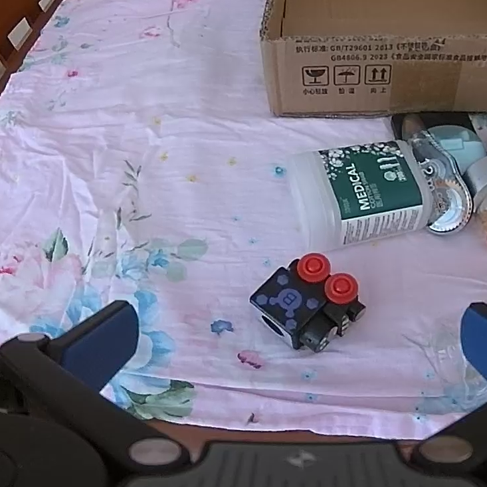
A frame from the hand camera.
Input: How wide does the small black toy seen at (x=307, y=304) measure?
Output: Best guess: 54mm.
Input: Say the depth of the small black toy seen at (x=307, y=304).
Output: Maybe 273mm.
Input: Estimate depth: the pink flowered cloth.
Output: Its depth is about 373mm.
